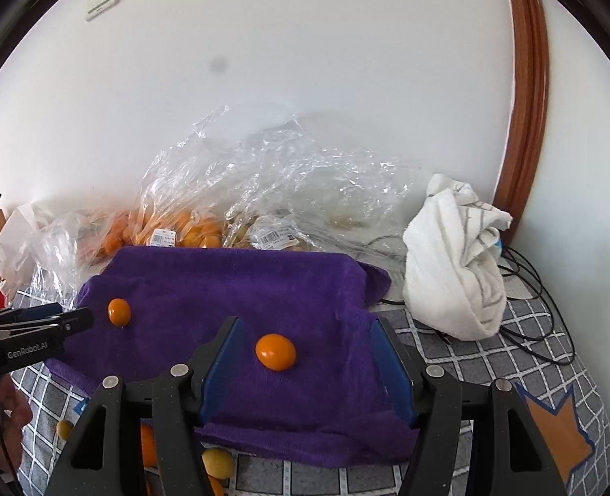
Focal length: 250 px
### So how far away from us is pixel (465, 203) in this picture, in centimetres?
27.9 centimetres from the camera.

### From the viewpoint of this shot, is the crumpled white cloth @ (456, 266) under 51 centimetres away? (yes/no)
yes

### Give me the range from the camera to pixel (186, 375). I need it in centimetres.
It's roughly 6.6 centimetres from the lens.

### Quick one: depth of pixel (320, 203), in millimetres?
Pixel (320, 203) sits about 352 millimetres away.

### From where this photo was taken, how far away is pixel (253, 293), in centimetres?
Roughly 28.3 centimetres.

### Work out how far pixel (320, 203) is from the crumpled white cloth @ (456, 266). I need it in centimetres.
Roughly 20.4 centimetres.

